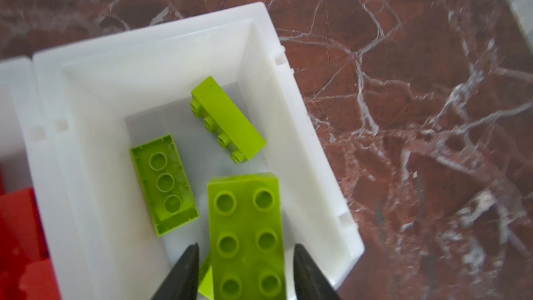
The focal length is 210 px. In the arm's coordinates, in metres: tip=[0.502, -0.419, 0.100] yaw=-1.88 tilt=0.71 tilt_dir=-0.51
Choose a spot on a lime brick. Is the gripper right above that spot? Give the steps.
Lime brick: pixel (245, 213)
Spot straight below the gripper: (243, 258)
Offset right in the picture ≈ -0.002 m
Offset up in the picture ≈ 0.020 m
Picture right, in the arm's axes = (cos(yaw), sin(yaw)) = (cos(-1.88), sin(-1.88)) = (-0.304, -0.953)
Picture up, in the arm's axes = (-sin(yaw), cos(yaw)) = (0.953, -0.304)
Move = offset right * picture right + offset up * picture up = -0.002 * (-0.304, -0.953) + 0.020 * (0.953, -0.304) = (0.020, -0.004) m
New position = tip + move = (0.502, -0.419) + (0.020, -0.004) = (0.522, -0.423) m
Distance to move = sqrt(0.020^2 + (-0.004)^2) = 0.02040 m
Lined up (within 0.02 m)? 0.02040 >= 0.02, so no
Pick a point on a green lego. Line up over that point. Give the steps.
Green lego: pixel (227, 122)
Spot straight below the gripper: (243, 258)
Offset right in the picture ≈ -0.004 m
Offset up in the picture ≈ 0.074 m
Picture right, in the arm's axes = (cos(yaw), sin(yaw)) = (cos(-1.88), sin(-1.88)) = (-0.304, -0.953)
Picture up, in the arm's axes = (-sin(yaw), cos(yaw)) = (0.953, -0.304)
Move = offset right * picture right + offset up * picture up = -0.004 * (-0.304, -0.953) + 0.074 * (0.953, -0.304) = (0.072, -0.019) m
New position = tip + move = (0.502, -0.419) + (0.072, -0.019) = (0.574, -0.438) m
Distance to move = sqrt(0.072^2 + (-0.019)^2) = 0.074 m
Lined up before moving (within 0.02 m)? 0.074 >= 0.02, so no
